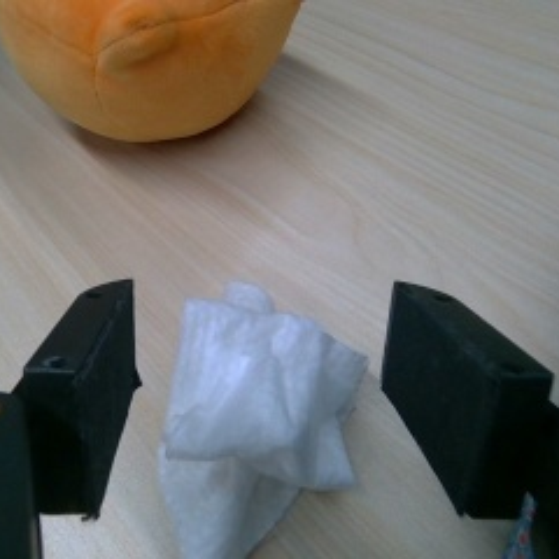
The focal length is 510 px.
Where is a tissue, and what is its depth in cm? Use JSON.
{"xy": [269, 376], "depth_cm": 13.1}
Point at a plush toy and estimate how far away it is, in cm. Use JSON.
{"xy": [145, 66], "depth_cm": 19.6}
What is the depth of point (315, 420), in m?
0.133
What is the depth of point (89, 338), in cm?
8.0
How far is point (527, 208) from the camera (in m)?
0.209
